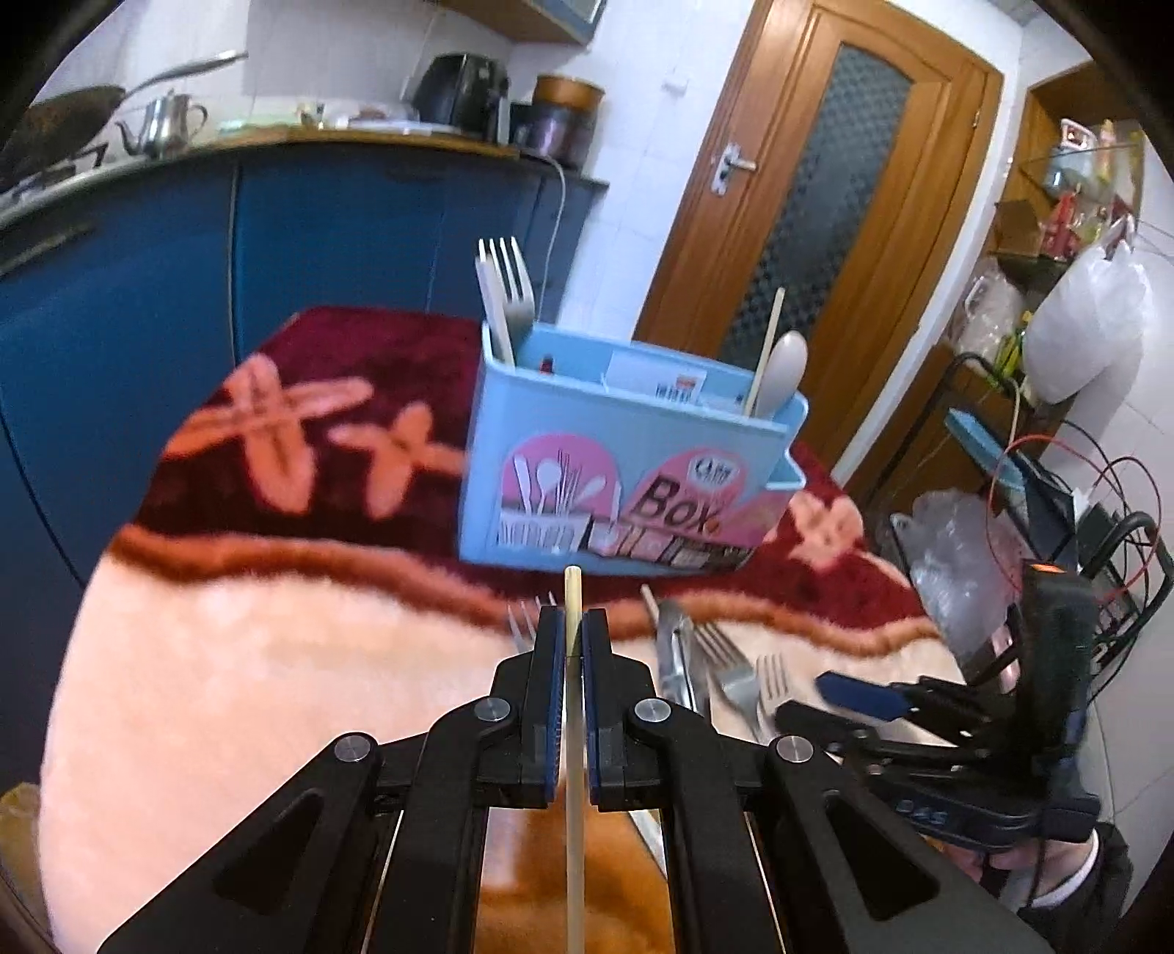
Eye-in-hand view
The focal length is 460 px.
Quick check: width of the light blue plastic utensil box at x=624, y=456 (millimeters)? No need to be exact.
125
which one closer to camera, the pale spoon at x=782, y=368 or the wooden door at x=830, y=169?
pale spoon
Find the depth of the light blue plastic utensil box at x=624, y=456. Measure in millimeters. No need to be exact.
193
